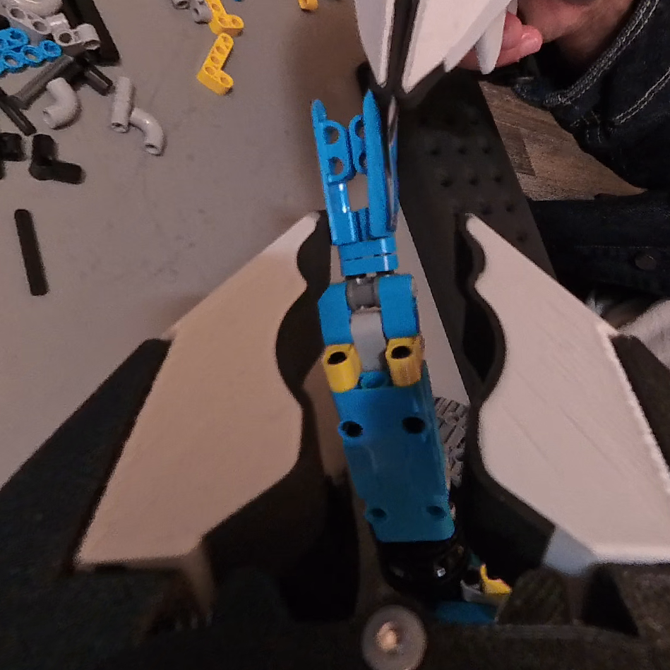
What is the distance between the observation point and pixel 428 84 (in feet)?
0.447

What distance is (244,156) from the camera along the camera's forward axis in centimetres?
27.6

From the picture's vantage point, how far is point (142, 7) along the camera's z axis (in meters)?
0.265

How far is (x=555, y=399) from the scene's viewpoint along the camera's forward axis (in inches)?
3.15

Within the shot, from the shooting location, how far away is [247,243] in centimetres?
26.5

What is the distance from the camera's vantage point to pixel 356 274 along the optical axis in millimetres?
143

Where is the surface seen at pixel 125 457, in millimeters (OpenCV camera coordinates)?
(-26, 15, 79)

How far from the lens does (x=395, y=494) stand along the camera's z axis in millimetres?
157

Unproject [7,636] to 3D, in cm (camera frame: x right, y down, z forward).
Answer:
(-3.1, 2.8, 6.3)

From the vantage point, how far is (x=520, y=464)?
7.2 centimetres

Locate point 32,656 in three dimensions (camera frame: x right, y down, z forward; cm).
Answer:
(-2.8, 3.0, 6.1)

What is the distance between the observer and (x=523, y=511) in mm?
68
